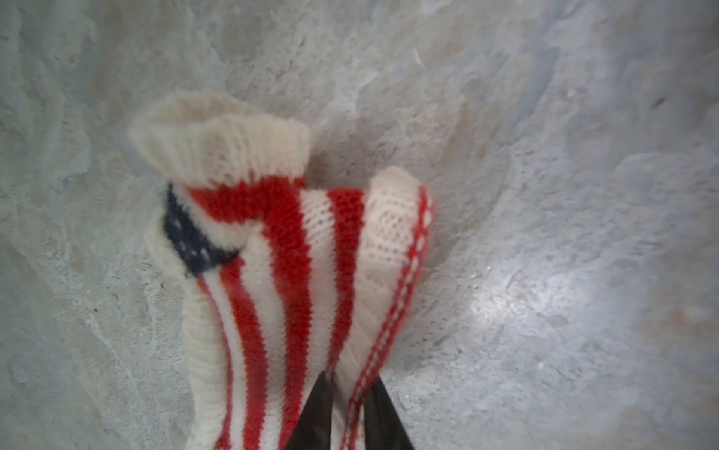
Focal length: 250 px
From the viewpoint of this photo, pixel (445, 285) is 8.8 cm away.
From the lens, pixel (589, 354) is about 8.3 cm away.
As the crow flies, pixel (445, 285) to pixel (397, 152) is 4.6 cm.
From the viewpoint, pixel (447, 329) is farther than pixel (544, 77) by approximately 2.7 cm.
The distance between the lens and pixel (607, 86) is 6.3 cm.
